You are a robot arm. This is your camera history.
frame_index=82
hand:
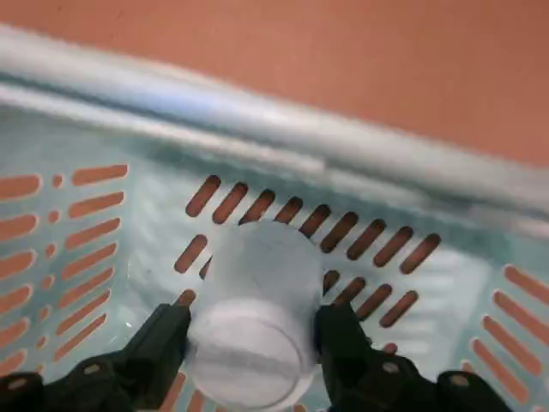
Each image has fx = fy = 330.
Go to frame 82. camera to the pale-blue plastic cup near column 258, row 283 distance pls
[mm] The camera is 127mm from the pale-blue plastic cup near column 258, row 283.
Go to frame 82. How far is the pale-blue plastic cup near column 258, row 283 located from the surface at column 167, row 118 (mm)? Best guess: 81mm.
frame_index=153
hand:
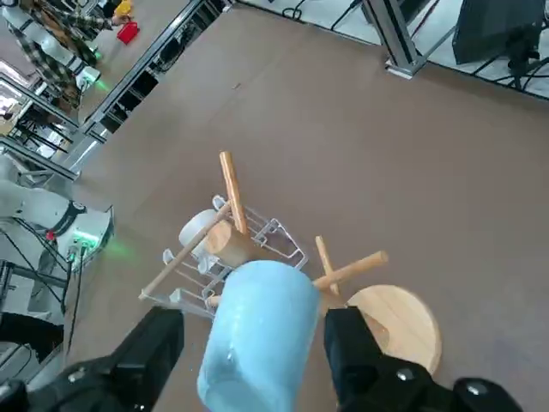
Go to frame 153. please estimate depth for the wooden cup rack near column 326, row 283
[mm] 299mm or so.
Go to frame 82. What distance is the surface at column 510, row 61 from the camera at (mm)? The depth is 189mm.
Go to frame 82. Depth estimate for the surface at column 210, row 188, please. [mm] Close to 217mm.
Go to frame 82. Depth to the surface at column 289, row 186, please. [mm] Somewhere near 212mm.
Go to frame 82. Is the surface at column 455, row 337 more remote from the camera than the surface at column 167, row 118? yep
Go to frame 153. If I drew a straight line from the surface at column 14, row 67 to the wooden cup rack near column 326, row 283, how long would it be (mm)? Roughly 5554mm in a straight line.
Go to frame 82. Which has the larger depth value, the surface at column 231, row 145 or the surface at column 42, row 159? The more distant is the surface at column 42, row 159.
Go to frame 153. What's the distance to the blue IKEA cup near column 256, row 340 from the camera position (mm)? It's about 198mm away.
